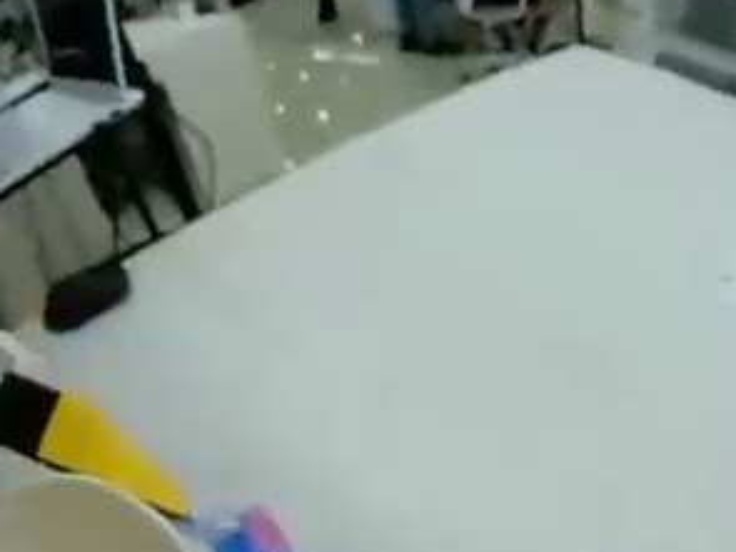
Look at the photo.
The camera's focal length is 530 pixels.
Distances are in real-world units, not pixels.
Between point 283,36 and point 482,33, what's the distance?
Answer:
Approx. 2.2 m.
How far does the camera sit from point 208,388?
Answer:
Approx. 0.4 m.
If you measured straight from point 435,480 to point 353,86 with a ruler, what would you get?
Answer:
Approx. 3.2 m.
